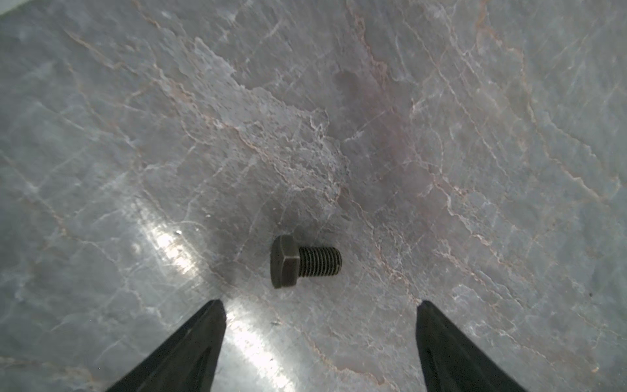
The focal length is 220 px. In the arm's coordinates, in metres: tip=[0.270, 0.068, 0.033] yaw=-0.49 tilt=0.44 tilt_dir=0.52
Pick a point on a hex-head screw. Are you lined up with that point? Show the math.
Hex-head screw: at (295, 260)
Spot straight below the gripper: (303, 283)
Gap right in the picture ≈ -0.008 m
Gap up in the picture ≈ 0.022 m
Picture right, in the arm's axes = (cos(yaw), sin(yaw)) = (cos(-0.49), sin(-0.49)) = (0.882, -0.471)
Picture up, in the arm's axes = (-sin(yaw), cos(yaw)) = (0.471, 0.882)
Move = gap right × picture right + gap up × picture up = -0.008 × (0.882, -0.471) + 0.022 × (0.471, 0.882) = (0.003, 0.023) m
Target = tip + move = (0.270, 0.068) + (0.003, 0.023) = (0.273, 0.091) m
Length of the move = √(0.003² + 0.023²) = 0.023 m
Lined up (within 0.02 m)? 0.023 ≥ 0.02, so no
